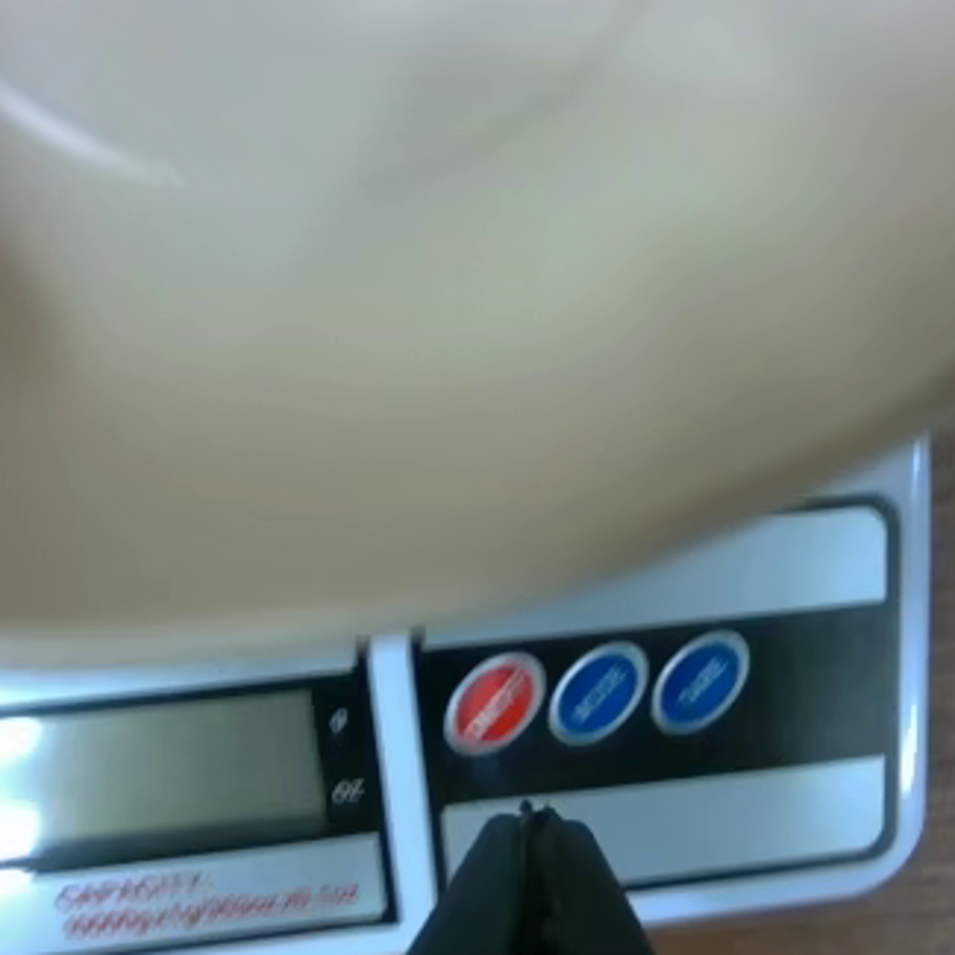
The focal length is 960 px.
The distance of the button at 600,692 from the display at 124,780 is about 2.6 in.
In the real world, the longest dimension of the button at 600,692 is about 0.6 in.
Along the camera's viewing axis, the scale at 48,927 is 5.1 in out.
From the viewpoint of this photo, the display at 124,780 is 5.0 in away.
